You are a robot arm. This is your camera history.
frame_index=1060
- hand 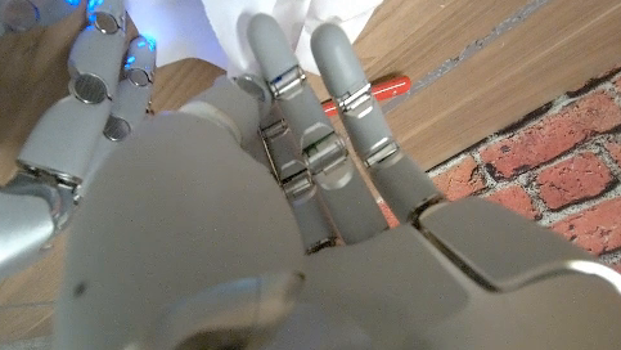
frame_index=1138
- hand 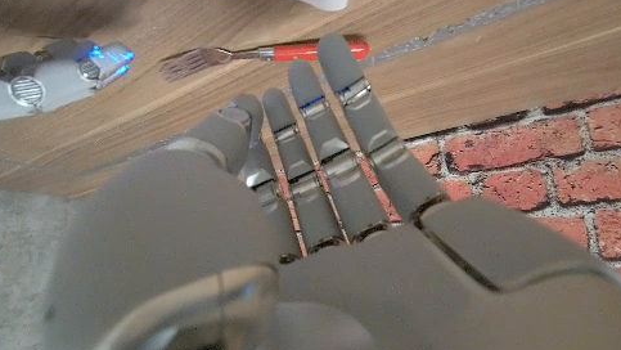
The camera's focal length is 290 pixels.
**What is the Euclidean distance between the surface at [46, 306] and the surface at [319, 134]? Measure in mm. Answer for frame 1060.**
580

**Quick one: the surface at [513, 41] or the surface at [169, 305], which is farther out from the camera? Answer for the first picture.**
surface at [513, 41]

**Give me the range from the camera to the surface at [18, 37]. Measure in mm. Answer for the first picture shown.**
143

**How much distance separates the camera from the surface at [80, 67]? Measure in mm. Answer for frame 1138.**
161

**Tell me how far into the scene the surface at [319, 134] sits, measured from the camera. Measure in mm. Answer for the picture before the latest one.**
116

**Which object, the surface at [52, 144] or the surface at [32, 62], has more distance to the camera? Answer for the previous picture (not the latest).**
surface at [32, 62]

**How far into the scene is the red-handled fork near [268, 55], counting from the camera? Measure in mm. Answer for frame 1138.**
272

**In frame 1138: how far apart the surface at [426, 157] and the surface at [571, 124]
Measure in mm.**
200

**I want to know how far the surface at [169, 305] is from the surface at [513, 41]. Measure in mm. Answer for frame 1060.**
384

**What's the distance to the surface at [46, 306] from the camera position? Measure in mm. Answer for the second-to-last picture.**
435

